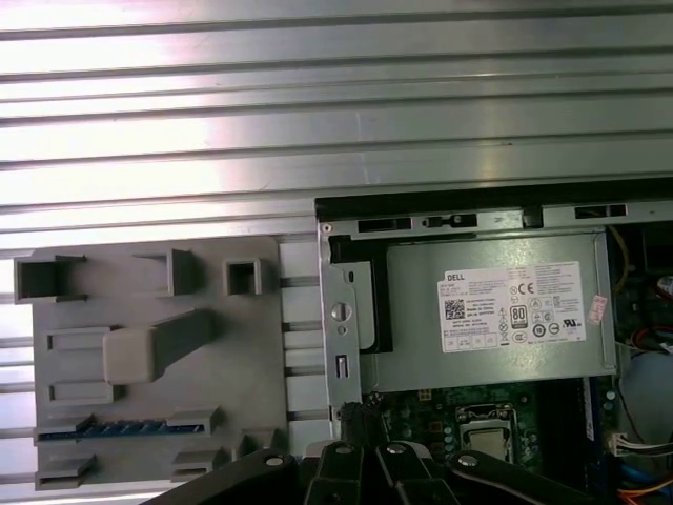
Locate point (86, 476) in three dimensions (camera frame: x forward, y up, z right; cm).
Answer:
(35.3, -18.7, -21.3)

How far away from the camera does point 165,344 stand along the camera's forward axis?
25.2cm

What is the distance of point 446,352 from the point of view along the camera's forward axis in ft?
0.71

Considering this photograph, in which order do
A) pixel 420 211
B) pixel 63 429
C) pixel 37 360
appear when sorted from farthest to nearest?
pixel 37 360 > pixel 63 429 > pixel 420 211

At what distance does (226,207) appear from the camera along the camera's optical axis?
376 mm

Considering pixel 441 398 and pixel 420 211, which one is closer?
pixel 420 211

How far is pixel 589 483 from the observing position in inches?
13.63

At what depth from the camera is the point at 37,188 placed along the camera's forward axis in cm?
37.5

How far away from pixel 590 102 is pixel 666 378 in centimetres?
25.9

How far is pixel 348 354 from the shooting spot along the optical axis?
20.4 cm

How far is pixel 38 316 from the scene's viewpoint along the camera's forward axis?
0.36m

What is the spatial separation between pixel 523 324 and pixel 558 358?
0.086ft

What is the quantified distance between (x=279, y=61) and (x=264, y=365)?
0.28 meters

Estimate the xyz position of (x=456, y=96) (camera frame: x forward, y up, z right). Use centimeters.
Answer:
(38.3, 14.9, 11.2)

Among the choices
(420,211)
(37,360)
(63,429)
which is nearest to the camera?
(420,211)

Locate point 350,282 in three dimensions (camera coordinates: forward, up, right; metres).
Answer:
(0.205, -0.012, 0.008)

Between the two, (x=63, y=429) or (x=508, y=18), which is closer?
(x=63, y=429)

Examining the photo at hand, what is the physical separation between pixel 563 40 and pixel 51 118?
480mm

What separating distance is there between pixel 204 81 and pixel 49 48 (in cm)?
14.6

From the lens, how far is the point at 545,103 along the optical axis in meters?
0.38

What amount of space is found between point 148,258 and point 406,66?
0.953 ft

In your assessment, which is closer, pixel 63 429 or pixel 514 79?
pixel 63 429

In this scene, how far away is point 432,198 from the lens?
8.25 inches
